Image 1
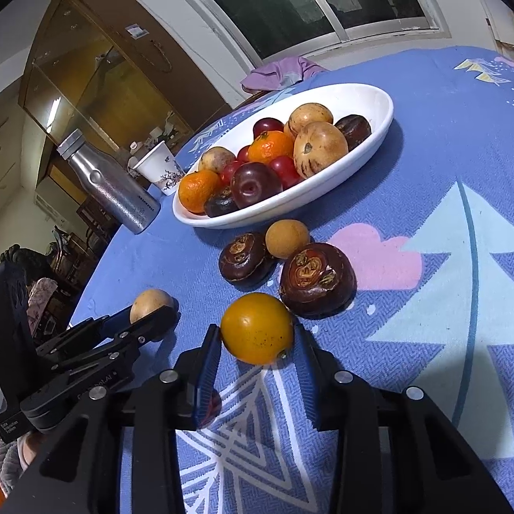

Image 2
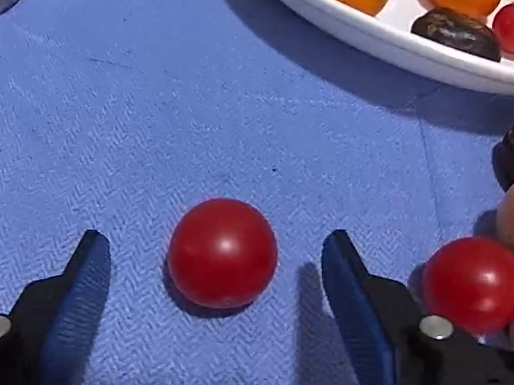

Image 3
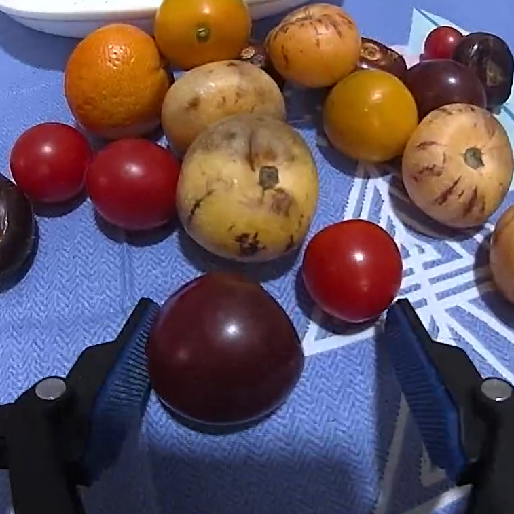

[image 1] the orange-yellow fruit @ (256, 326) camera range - 11 cm
